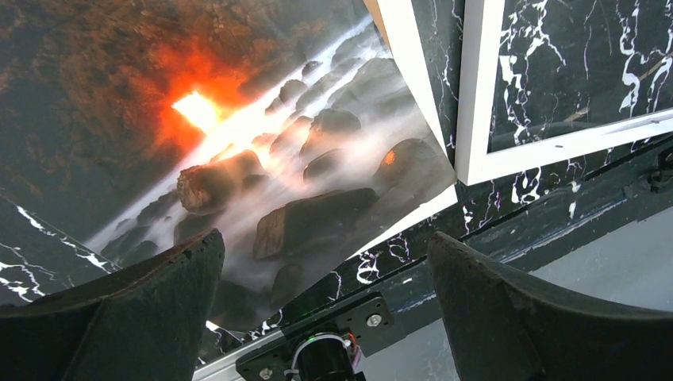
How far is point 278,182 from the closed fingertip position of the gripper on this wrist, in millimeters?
167

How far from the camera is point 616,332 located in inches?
2.05

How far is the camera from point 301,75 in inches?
10.56

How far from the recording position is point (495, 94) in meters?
0.329

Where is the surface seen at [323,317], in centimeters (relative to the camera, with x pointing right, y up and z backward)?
(-0.8, -15.1, -42.1)

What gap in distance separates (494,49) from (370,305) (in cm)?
31.2

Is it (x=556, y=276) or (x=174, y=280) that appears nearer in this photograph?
(x=174, y=280)

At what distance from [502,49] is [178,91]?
0.280 m

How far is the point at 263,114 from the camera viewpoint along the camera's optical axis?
10.82 inches

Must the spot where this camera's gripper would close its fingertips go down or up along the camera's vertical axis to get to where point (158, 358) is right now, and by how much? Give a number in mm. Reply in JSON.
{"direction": "down", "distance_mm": 28}

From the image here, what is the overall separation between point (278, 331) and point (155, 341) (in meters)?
0.346

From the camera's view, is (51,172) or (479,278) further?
(51,172)

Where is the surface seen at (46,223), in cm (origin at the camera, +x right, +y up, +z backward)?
(-22.6, -2.3, -27.0)

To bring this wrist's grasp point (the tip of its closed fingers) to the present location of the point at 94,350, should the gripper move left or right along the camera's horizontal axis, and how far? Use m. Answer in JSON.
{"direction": "left", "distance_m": 0.045}

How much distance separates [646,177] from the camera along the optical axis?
0.462 meters

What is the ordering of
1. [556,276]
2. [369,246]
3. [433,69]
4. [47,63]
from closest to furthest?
[47,63]
[433,69]
[369,246]
[556,276]

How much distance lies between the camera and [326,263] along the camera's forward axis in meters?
0.370

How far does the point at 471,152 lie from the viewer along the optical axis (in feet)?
1.060

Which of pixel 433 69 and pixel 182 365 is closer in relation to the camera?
pixel 182 365

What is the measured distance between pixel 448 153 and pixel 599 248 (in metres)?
0.350

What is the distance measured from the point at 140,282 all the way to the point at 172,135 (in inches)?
8.04

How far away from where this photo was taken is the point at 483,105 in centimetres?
30.1

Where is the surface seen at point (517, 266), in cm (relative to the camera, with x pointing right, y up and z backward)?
(25.9, -10.0, -47.1)

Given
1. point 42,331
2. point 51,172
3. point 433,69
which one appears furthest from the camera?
point 433,69

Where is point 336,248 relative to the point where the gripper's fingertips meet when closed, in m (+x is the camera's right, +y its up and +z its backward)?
(0.009, -0.040, -0.214)

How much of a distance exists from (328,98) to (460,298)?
209 mm

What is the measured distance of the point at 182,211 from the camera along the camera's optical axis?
0.297 metres
